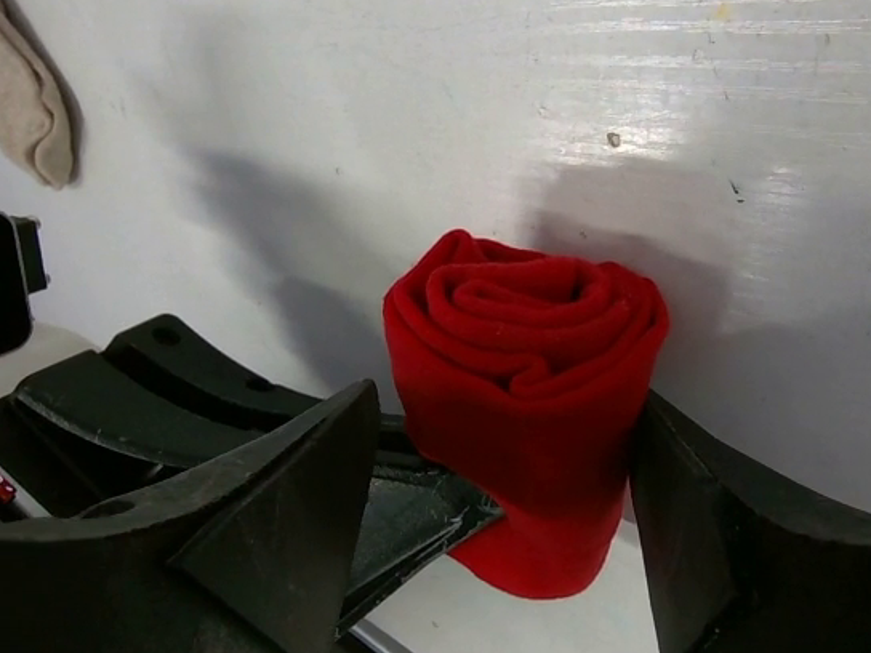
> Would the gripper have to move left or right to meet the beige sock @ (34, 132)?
left
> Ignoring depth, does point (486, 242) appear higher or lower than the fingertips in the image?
higher
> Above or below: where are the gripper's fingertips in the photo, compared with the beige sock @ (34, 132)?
below
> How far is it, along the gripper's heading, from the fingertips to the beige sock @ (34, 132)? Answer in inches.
5.7
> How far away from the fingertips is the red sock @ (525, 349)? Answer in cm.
4.3
